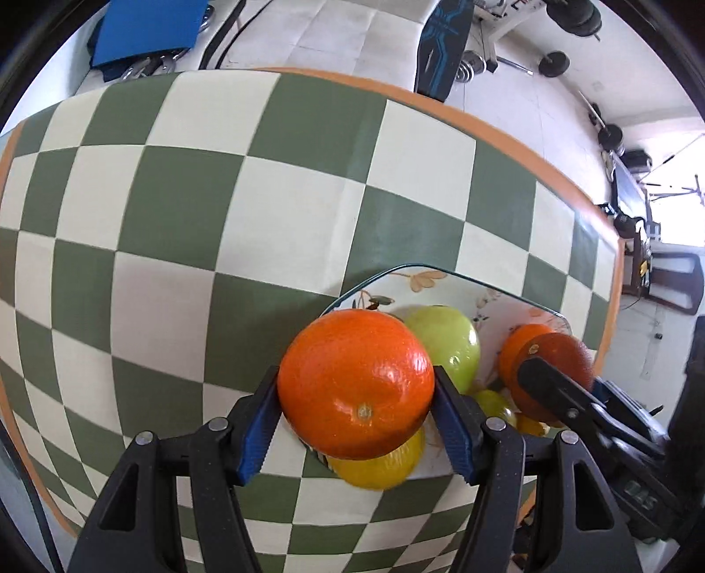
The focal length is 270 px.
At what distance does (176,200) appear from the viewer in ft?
0.45

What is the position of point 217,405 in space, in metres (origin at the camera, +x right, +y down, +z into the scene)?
(-0.096, 0.074, 0.162)

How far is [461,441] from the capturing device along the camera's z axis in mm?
71

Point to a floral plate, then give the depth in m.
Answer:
(423, 277), 0.159 m

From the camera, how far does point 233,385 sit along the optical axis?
0.536ft

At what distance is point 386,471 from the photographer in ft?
0.42

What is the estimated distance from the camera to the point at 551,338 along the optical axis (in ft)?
0.45

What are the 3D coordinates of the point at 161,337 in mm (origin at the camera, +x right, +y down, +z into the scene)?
(-129, 25, 146)

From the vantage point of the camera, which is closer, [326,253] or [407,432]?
[407,432]

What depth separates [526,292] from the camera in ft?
0.70

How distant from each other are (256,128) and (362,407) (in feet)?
0.56

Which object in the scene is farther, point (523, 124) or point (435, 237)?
point (523, 124)

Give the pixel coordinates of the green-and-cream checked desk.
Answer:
(176,220)

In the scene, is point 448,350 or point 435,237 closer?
point 448,350

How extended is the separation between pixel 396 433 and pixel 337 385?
0.098 ft

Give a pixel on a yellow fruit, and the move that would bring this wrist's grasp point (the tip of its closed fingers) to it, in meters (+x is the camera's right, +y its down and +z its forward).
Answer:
[379, 467], offset (0.014, 0.058, -0.002)

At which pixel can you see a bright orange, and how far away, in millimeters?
(357, 384), 87 millimeters

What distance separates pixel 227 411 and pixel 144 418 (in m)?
0.08

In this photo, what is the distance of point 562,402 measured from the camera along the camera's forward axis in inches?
3.74

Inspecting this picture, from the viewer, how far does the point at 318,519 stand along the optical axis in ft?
0.65

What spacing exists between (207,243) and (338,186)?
90 mm
